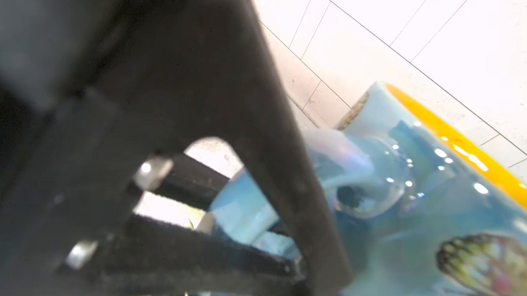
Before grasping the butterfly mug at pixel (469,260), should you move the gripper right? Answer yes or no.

yes

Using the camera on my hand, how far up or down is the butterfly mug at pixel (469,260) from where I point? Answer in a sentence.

The up/down offset of the butterfly mug at pixel (469,260) from the tool axis, in the gripper's own frame, is 3.0cm up.

